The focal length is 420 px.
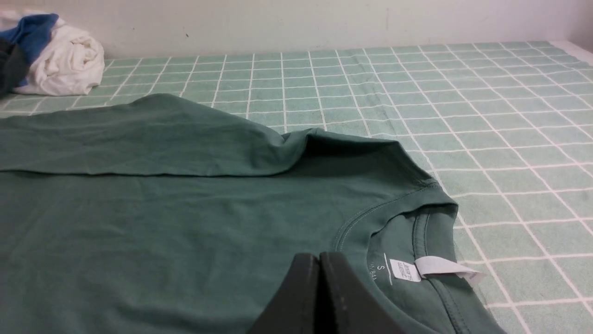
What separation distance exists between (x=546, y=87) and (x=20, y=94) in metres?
0.752

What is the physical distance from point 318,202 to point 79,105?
392mm

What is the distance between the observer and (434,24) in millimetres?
740

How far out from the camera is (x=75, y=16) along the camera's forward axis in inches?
27.57

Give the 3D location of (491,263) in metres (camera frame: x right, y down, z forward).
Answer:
(0.140, 0.067, 0.318)

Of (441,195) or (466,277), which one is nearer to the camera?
(466,277)

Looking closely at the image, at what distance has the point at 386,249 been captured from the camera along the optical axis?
319mm

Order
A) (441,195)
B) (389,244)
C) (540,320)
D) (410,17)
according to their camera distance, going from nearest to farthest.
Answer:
(540,320)
(389,244)
(441,195)
(410,17)

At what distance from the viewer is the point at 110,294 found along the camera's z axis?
0.991 feet

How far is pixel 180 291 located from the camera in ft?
0.992

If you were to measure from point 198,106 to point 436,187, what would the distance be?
0.306 m

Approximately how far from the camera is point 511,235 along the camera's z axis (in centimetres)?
34.3

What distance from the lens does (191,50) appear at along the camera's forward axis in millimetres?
742

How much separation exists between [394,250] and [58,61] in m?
0.592

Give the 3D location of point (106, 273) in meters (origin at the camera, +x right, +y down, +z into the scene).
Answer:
(-0.150, 0.074, 0.318)

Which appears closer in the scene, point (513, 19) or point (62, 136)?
point (62, 136)

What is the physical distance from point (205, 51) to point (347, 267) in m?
0.709

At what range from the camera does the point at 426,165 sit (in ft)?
1.418

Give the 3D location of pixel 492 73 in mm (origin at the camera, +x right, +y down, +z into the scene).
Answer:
(284, -153, 641)

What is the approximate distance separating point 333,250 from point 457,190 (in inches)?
5.63

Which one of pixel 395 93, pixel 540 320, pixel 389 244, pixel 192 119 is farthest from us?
pixel 395 93

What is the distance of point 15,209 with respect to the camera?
38.5 centimetres

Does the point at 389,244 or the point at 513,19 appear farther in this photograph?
the point at 513,19
